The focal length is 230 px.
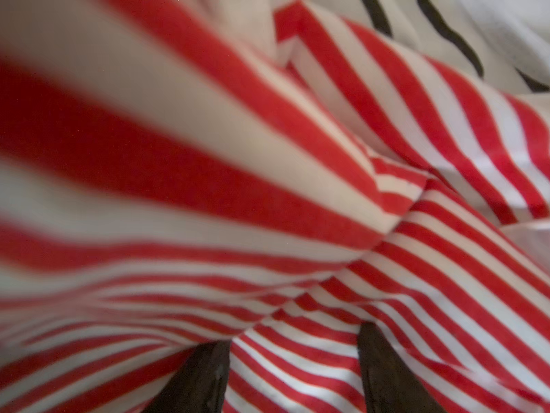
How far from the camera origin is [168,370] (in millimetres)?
85

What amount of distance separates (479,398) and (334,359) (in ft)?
0.202

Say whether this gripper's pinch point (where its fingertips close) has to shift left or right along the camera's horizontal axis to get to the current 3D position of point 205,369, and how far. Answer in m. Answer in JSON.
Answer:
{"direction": "left", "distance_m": 0.029}

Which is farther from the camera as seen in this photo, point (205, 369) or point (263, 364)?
point (263, 364)

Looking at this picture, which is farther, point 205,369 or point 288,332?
point 288,332

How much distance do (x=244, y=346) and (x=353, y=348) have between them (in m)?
0.047

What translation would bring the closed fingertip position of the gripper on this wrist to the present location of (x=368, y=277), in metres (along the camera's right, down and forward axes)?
(0.029, -0.025, -0.008)

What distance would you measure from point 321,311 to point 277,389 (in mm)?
43

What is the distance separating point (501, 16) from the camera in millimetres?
93

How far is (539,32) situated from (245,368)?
197 millimetres

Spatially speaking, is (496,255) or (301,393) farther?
(301,393)

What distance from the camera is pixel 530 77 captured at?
97 mm

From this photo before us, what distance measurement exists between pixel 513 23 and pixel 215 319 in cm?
16.7

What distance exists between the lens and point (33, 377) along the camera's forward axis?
0.073 meters

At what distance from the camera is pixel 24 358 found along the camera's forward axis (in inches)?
2.82

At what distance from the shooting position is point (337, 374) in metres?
0.097

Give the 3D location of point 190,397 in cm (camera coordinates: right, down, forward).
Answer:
(-2.2, 4.8, 6.4)

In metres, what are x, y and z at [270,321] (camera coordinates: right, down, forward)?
(-0.001, 0.046, 0.099)

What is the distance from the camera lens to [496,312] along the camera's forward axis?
7.9cm

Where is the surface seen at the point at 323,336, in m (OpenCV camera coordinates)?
(0.021, 0.051, 0.095)

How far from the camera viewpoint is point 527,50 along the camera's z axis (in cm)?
9.3

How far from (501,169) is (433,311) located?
0.181ft

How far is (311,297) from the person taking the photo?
9.1cm

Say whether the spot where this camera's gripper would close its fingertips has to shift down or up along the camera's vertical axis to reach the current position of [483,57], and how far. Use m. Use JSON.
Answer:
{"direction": "up", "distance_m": 0.114}

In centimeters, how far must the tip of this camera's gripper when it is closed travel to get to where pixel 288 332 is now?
0.4
